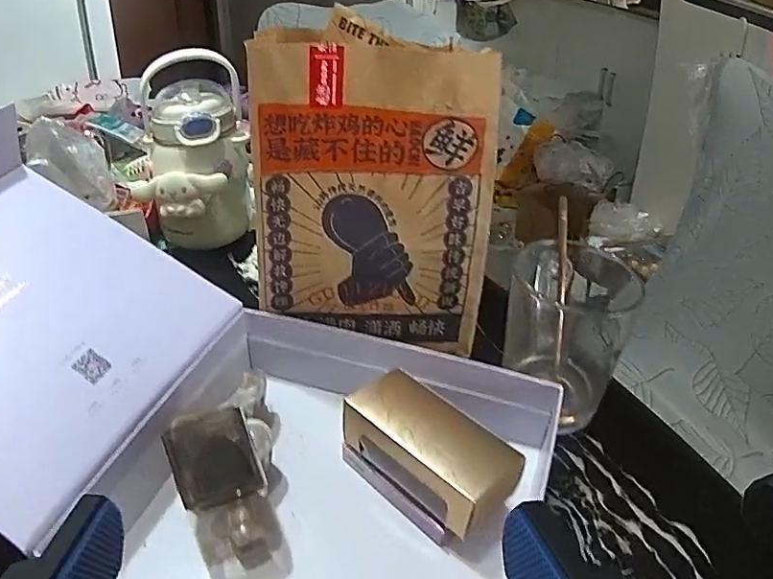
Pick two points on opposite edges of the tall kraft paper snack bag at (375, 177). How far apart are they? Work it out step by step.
Physical span: about 14.7 cm
Edge pixels: (255, 168), (491, 187)
Span in pixels = sqrt((491 - 255)^2 + (187 - 168)^2) = 237 px
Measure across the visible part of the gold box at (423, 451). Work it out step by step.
Physical span: about 6.4 cm
Edge pixels: (390, 499), (454, 407)
Span in pixels = sqrt((454 - 390)^2 + (499 - 407)^2) = 112 px
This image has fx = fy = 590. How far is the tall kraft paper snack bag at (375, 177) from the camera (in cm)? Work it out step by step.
Depth = focal length * physical span / span in pixels = 590 * 14.7 / 237 = 36.6 cm
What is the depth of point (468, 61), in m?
0.297
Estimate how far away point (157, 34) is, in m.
3.394
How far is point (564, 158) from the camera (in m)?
1.793
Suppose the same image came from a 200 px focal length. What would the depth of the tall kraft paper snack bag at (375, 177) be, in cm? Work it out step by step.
Depth = focal length * physical span / span in pixels = 200 * 14.7 / 237 = 12.4 cm
